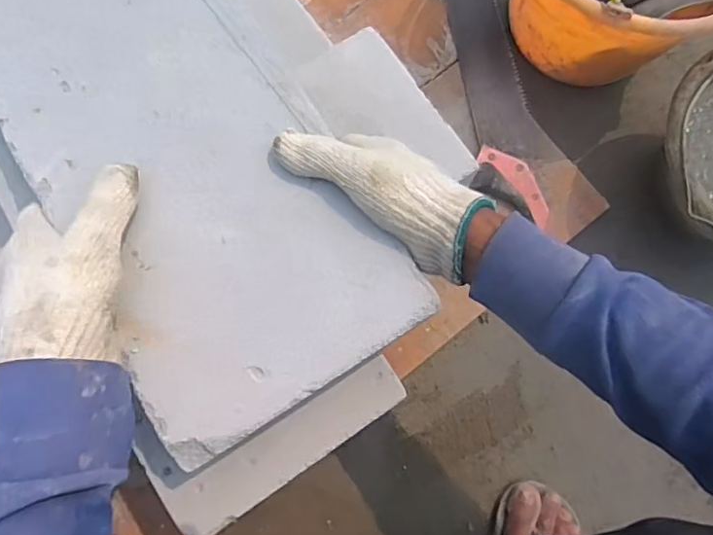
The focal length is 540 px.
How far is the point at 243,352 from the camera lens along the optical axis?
371 mm

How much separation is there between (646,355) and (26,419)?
33.2 cm

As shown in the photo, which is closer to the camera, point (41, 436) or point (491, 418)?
point (41, 436)

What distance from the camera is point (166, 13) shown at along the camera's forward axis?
41.1cm

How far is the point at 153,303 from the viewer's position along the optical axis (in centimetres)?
37.9

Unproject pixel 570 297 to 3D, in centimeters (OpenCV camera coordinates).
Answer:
(13.0, 1.7, 32.0)

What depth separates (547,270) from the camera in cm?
32.6

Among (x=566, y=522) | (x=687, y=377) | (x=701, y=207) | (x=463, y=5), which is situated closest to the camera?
(x=687, y=377)

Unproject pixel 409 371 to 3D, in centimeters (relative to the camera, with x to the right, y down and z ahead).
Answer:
(6.8, 12.4, 66.8)

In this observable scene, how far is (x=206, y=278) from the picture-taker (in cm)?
38.0

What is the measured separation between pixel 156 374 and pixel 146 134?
0.169 metres

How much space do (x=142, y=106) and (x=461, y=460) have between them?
51.4cm

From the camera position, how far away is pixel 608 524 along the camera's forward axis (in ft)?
2.086

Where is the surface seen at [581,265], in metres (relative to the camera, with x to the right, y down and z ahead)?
(0.139, -0.002, 0.324)

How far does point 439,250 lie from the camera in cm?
35.5

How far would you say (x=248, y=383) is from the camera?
0.367 m

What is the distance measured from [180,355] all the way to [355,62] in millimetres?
353

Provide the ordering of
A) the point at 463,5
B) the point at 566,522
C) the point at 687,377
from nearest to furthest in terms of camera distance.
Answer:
the point at 687,377
the point at 566,522
the point at 463,5

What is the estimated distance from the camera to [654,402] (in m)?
0.306

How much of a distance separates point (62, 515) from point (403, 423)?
1.382 feet

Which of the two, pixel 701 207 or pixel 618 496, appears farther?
pixel 618 496

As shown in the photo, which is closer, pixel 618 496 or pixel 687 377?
pixel 687 377

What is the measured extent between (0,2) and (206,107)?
181 mm
